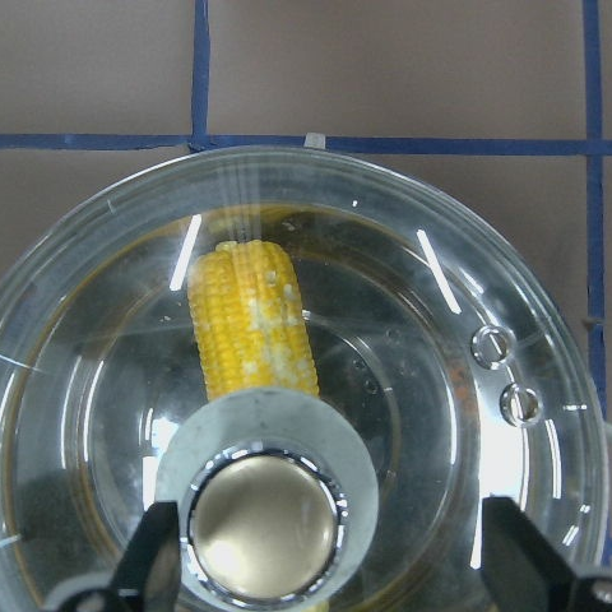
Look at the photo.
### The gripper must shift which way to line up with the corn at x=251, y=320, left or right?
left

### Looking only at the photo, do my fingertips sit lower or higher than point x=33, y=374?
lower

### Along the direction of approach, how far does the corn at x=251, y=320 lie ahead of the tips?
about 0.100 meters

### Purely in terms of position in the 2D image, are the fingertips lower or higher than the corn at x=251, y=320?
lower

